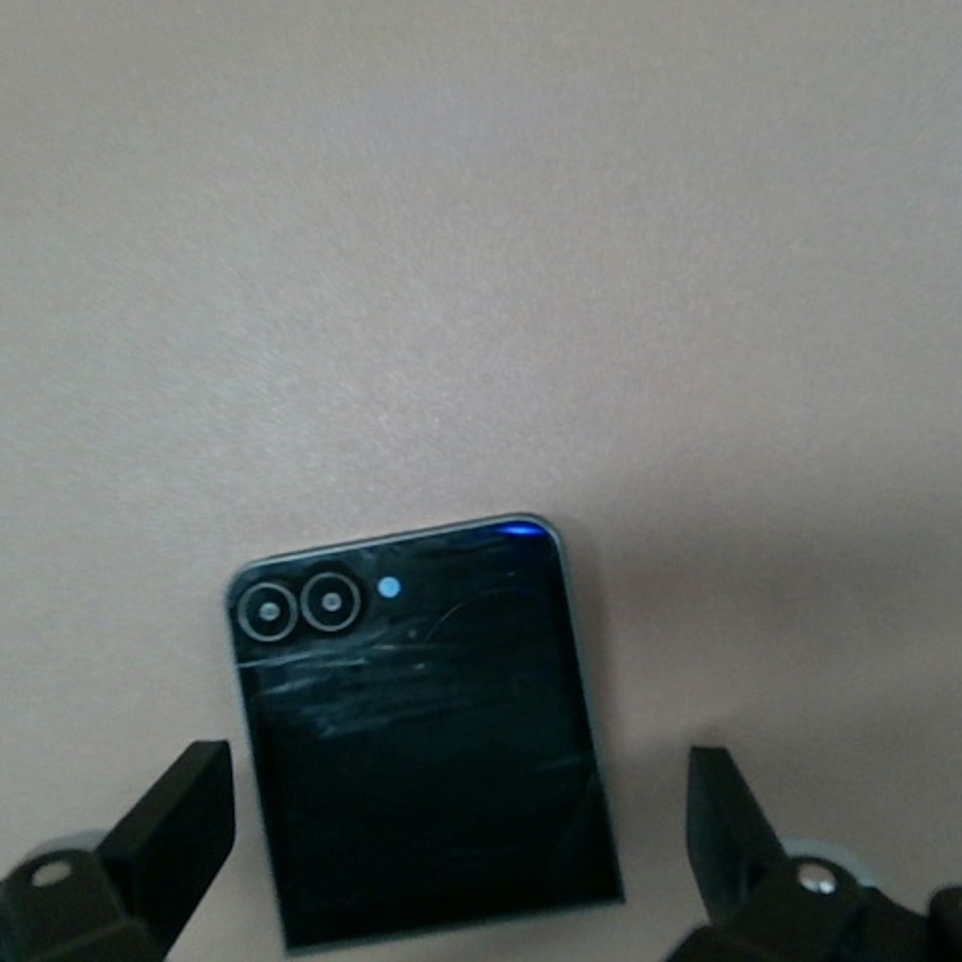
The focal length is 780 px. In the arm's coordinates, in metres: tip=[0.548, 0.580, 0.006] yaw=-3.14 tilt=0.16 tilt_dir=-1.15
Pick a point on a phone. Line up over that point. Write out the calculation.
Phone: pixel (421, 732)
Where the gripper would land: (467, 766)
Gap right in the image ≈ -0.009 m
Gap up in the image ≈ 0.008 m
Image right, in the arm's axes = (cos(yaw), sin(yaw)) = (cos(-3.14), sin(-3.14)) = (-1.000, -0.002)
Image up, in the arm's axes = (-sin(yaw), cos(yaw)) = (0.002, -1.000)
Move = gap right × image right + gap up × image up = -0.009 × (-1.000, -0.002) + 0.008 × (0.002, -1.000) = (0.009, -0.008) m
Target = tip + move = (0.548, 0.580) + (0.009, -0.008) = (0.557, 0.572) m
Distance to move = √(0.009² + (-0.008)²) = 0.012 m
Lined up before the move (within 0.02 m)? 0.012 < 0.02, so yes
